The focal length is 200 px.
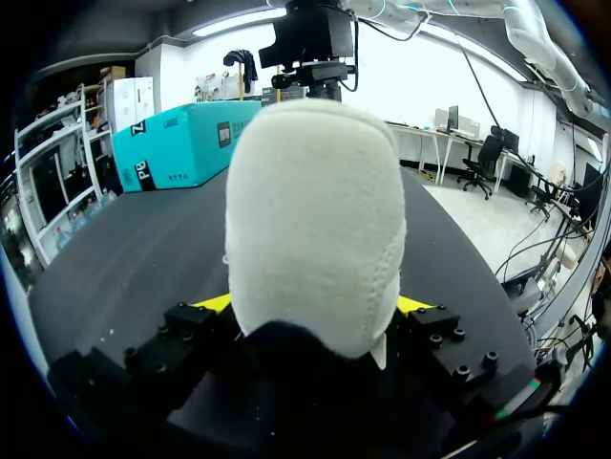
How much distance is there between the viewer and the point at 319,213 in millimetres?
54

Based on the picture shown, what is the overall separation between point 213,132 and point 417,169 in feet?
11.09

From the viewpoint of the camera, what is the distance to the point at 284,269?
5.7 cm

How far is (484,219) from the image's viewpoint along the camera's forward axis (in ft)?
5.42

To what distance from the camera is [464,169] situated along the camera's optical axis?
2791 millimetres

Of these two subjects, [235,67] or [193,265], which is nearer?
[193,265]

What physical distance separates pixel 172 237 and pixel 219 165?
0.24m

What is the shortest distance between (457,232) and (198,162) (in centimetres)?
42.4

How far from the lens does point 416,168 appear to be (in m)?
3.04

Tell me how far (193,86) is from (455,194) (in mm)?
4537

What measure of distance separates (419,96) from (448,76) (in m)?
0.76

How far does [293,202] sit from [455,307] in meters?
0.15

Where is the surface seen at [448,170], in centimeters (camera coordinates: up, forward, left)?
(92.0, 286.8, -238.9)

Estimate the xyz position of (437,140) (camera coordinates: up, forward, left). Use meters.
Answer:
(1.288, 2.491, -1.947)

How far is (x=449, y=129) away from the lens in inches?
90.70

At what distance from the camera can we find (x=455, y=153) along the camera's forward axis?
2666 millimetres

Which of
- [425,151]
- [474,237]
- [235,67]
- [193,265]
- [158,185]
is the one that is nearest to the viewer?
[193,265]

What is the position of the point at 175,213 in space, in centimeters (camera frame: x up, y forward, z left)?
(1.4, 24.6, 20.2)

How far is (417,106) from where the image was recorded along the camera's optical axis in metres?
2.43

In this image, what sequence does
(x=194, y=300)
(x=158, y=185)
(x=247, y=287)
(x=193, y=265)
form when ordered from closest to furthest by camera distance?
(x=247, y=287)
(x=194, y=300)
(x=193, y=265)
(x=158, y=185)

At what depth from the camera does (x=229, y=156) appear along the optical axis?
0.43m

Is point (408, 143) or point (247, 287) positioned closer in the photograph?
point (247, 287)

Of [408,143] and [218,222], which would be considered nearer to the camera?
[218,222]
